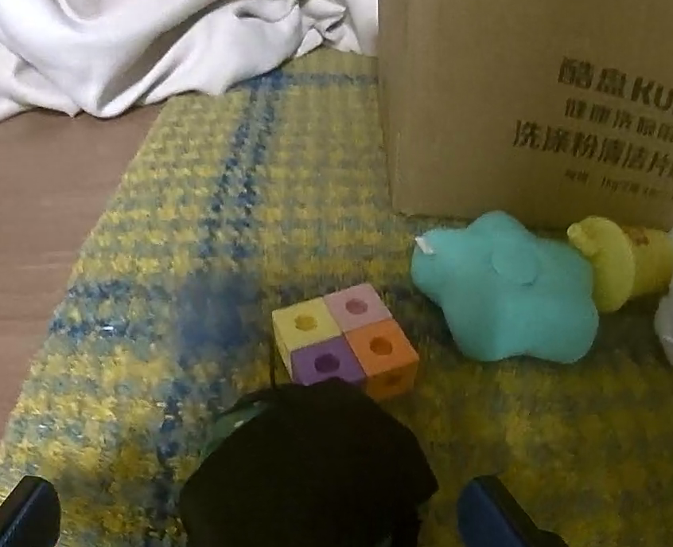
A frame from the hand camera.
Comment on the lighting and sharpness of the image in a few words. Dim and slightly blurry
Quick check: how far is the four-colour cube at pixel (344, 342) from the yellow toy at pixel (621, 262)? The four-colour cube at pixel (344, 342) and the yellow toy at pixel (621, 262) are 12.6 cm apart.
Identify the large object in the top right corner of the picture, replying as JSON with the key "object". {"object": "cardboard box"}
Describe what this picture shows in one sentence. A multicoloured block, a teal star-shaped object and a yellow object lie on a yellow-and-blue woven surface beside a cardboard box, with a dark object in the foreground and white cloth at the back.
